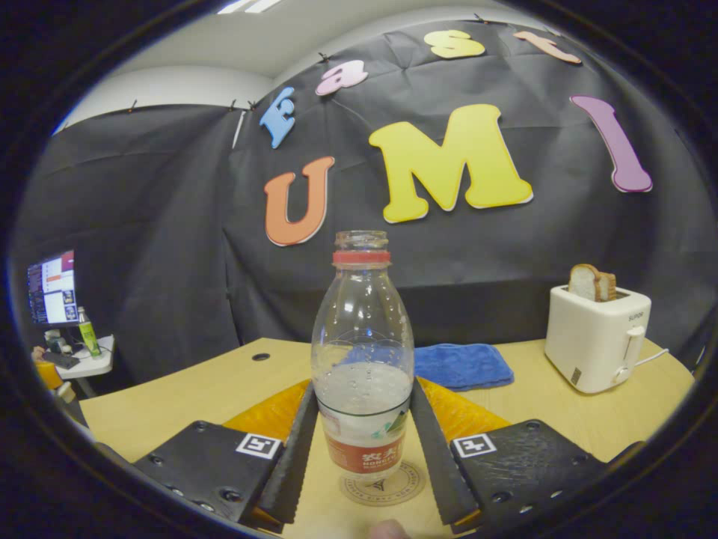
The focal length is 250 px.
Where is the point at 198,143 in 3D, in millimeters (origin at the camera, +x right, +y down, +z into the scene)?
(-906, -806, 935)

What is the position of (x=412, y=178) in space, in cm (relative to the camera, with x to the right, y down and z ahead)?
(13.2, -25.9, 55.3)

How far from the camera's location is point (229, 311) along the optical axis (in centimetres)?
102.3

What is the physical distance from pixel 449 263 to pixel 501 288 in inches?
5.39

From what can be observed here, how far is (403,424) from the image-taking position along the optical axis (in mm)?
110

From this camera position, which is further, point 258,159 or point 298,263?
point 258,159

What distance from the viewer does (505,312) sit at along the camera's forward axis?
18.29 inches

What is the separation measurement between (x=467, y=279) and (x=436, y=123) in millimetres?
465

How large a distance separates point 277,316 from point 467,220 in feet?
2.373

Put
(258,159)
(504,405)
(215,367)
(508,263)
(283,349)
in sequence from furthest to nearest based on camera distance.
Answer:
1. (258,159)
2. (283,349)
3. (215,367)
4. (508,263)
5. (504,405)

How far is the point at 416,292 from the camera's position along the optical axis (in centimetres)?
56.2

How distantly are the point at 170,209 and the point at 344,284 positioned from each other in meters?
1.221

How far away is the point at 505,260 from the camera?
0.448m

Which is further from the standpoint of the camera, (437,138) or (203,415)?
(437,138)

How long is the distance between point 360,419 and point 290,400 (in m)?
0.038

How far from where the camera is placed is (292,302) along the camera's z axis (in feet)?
2.567

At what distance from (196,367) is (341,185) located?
752 millimetres

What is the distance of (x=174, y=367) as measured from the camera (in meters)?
0.784

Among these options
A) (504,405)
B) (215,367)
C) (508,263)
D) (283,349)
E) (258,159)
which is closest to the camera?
(504,405)

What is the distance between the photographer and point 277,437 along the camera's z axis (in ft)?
0.227

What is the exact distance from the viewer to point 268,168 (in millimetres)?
871

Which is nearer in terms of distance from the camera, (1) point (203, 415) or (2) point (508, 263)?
(1) point (203, 415)

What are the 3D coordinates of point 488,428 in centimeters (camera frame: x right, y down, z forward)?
(5.4, 7.5, 6.8)
